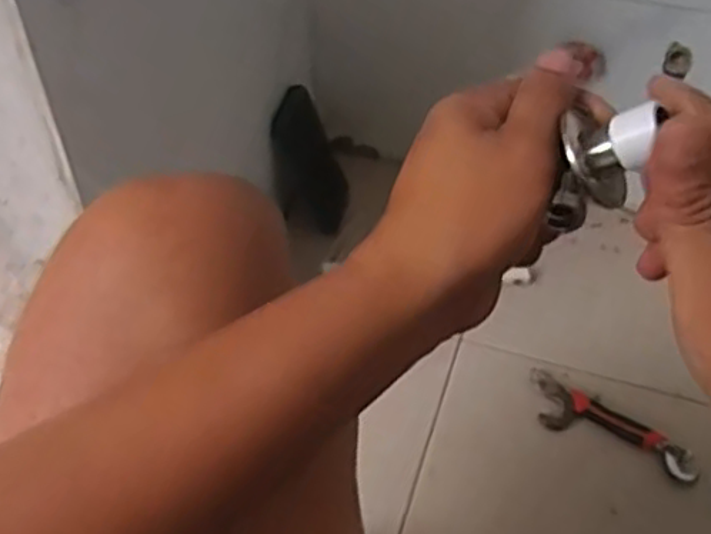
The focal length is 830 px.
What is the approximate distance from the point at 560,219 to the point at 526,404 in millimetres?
567

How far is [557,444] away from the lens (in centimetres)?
84.0

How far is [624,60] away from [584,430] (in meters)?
0.407

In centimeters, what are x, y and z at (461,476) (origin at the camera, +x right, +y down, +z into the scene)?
(10.6, 20.9, 81.6)

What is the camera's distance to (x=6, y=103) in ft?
1.631

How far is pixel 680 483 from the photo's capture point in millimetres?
811

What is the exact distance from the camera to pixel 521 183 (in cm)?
31.2

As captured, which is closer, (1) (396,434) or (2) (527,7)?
(1) (396,434)

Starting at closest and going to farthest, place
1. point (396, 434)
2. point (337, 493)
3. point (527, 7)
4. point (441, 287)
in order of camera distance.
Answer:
1. point (441, 287)
2. point (337, 493)
3. point (396, 434)
4. point (527, 7)

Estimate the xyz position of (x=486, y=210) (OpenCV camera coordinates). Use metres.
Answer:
(0.049, -0.021, 0.311)

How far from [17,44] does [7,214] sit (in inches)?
6.34

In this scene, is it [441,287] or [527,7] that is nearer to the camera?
[441,287]

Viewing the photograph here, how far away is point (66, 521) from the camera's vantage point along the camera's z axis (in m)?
0.283

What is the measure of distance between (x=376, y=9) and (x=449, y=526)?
575 millimetres

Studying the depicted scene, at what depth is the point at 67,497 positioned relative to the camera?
0.285 metres

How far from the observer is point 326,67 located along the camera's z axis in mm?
1012

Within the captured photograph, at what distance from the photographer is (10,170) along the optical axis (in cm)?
54.3

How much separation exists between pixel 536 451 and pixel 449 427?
92mm

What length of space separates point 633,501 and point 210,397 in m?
0.620

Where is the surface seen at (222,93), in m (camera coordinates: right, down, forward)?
(-0.131, -0.170, 0.819)

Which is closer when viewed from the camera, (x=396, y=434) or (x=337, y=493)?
(x=337, y=493)

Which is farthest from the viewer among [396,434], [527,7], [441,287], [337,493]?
[527,7]

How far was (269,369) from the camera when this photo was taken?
0.308 metres
